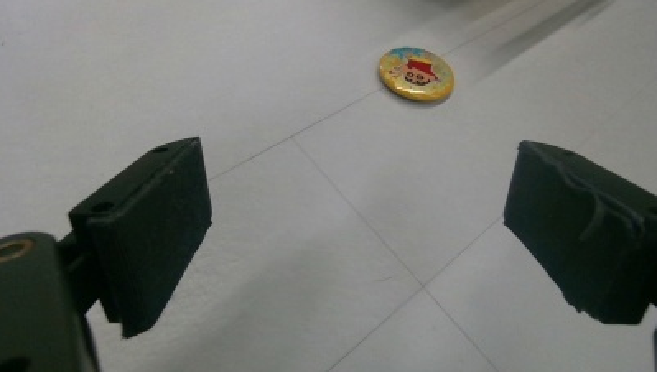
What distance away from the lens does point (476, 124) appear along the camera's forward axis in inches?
7.54

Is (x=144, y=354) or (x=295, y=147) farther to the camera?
(x=295, y=147)

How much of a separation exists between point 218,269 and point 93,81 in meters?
0.124

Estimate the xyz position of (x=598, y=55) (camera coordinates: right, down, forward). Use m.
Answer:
(0.180, -0.087, 0.234)

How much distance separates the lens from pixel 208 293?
0.441 feet

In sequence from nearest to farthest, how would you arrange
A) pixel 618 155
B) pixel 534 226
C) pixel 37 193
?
pixel 534 226 < pixel 37 193 < pixel 618 155

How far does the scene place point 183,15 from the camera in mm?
218

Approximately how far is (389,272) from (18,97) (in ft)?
0.633

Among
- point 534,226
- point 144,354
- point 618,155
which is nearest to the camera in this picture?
point 534,226

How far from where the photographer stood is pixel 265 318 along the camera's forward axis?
0.433 feet

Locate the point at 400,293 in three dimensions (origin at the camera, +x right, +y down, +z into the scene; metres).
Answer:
(0.029, 0.043, 0.141)

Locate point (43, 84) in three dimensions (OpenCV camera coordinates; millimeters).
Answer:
(-142, -50, 180)

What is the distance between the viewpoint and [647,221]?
2.35 inches

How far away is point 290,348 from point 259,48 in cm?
16.2

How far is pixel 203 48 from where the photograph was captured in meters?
0.204

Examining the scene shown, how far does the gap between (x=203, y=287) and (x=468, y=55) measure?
200 mm

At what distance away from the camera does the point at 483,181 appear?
0.567 ft

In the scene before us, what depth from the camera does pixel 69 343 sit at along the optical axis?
0.045 m

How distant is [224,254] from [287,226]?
2.8 cm

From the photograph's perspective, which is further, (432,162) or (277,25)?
(277,25)

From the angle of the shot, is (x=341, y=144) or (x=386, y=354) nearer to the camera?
(x=386, y=354)

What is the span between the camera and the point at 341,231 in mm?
153
